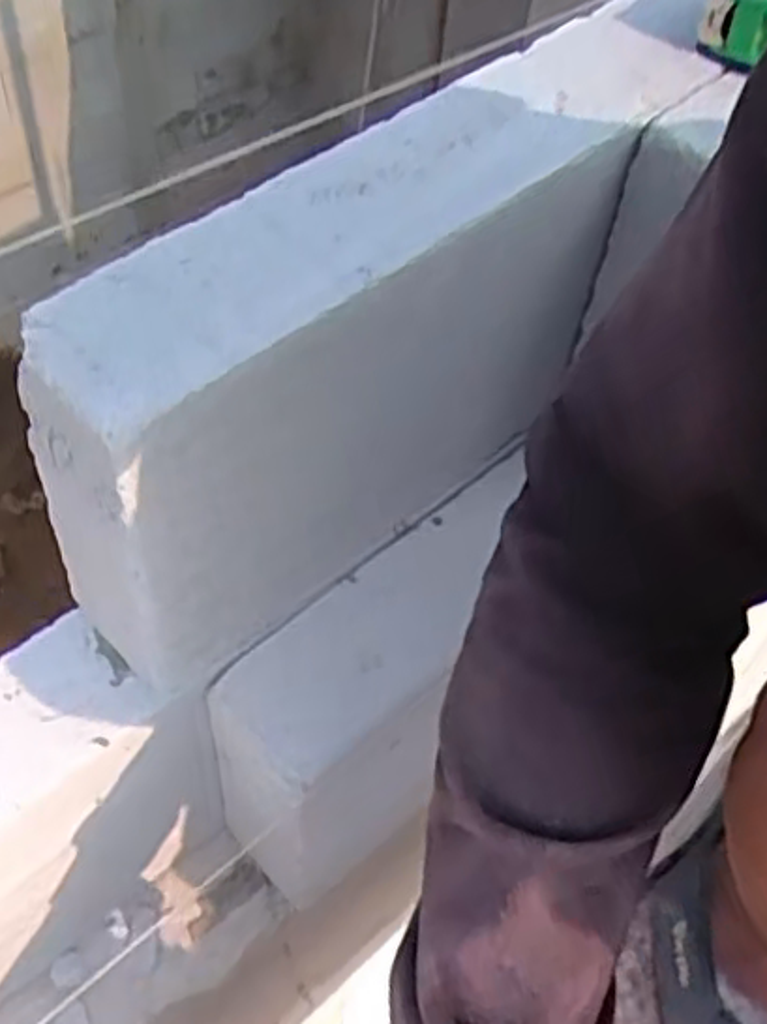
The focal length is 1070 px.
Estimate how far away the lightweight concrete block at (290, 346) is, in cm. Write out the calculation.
Endpoints: (34, 452), (632, 130)
Physical size ≈ 32.2 cm
Apparent size = √((632 - 34)² + (452 - 130)²) = 679 px
Distance = focal length · physical size / apparent size = 1070 · 32.2 / 679 = 50.7 cm
